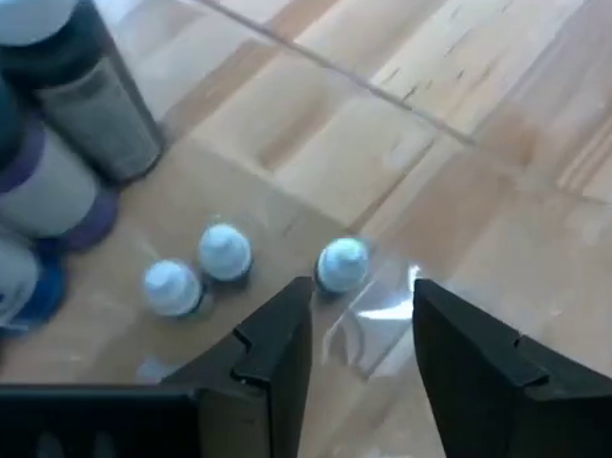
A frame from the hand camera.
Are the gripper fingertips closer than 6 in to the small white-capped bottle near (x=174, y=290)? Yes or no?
Yes
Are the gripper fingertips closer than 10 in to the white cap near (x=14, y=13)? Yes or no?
Yes
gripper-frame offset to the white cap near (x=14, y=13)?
3.5 in to the left / 2.7 in up / 0.8 in forward
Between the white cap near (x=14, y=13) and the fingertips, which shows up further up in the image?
The white cap near (x=14, y=13)
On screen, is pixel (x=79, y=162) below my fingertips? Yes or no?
No
